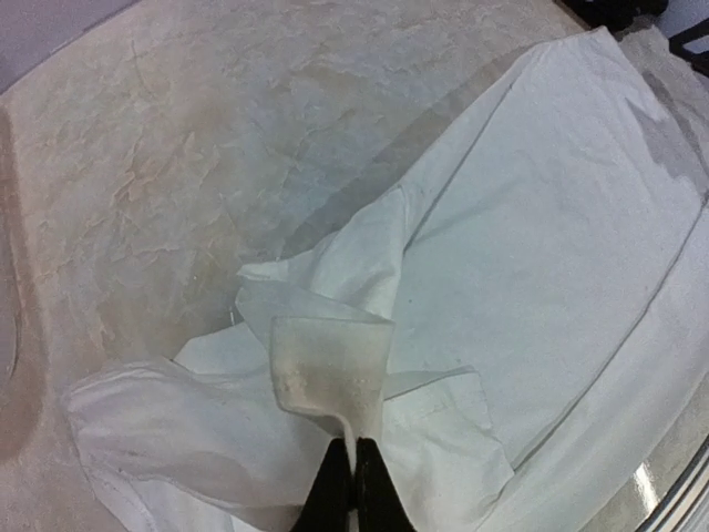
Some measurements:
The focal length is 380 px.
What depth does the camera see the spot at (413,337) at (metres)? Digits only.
0.238
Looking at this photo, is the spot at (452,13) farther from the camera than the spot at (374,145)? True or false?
True
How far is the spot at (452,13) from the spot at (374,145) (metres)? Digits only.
0.189
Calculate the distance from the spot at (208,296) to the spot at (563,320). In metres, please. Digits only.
0.253
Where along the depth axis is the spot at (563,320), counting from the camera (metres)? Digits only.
0.250
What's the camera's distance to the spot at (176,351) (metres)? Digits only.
0.223
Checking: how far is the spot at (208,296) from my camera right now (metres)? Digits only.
0.234
